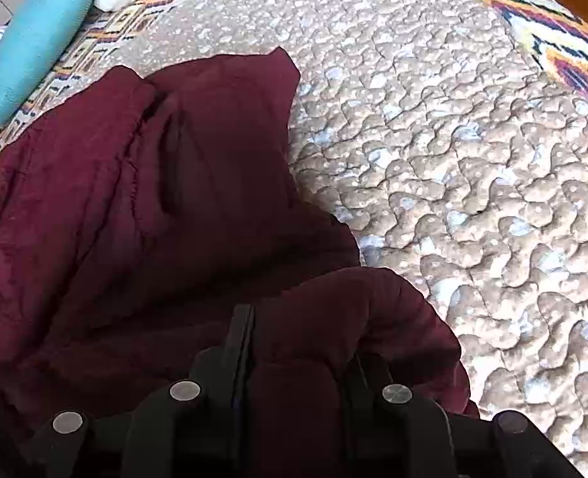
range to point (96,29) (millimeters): 669
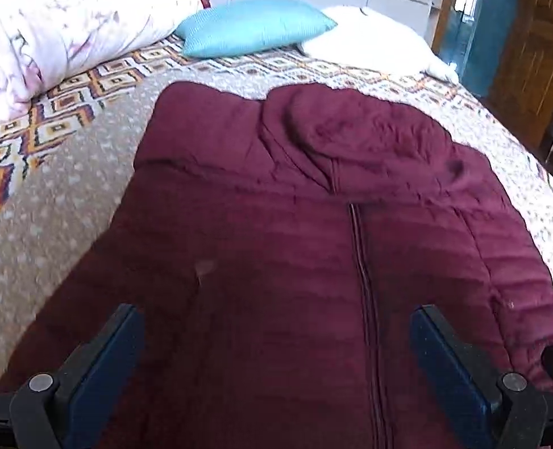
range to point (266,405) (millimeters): 206
